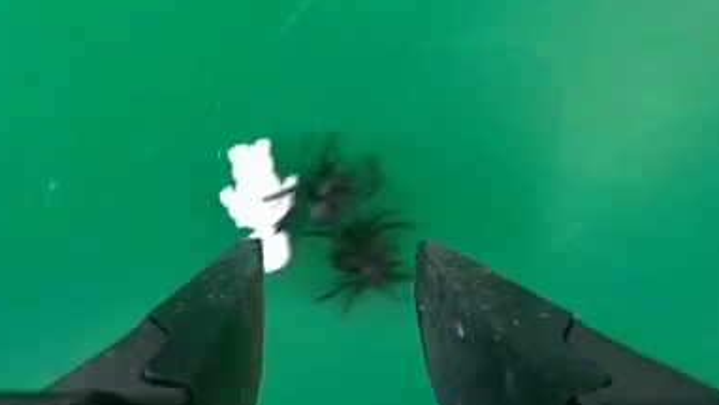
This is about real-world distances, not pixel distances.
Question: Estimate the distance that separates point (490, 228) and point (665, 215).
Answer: ~4.9 centimetres

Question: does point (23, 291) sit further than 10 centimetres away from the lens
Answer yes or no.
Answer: Yes

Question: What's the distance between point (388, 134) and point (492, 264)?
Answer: ~4.8 centimetres

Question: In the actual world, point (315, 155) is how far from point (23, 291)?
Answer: ~9.6 centimetres

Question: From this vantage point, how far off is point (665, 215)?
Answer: ~18.4 centimetres

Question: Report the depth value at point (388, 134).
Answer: ~17.4 centimetres

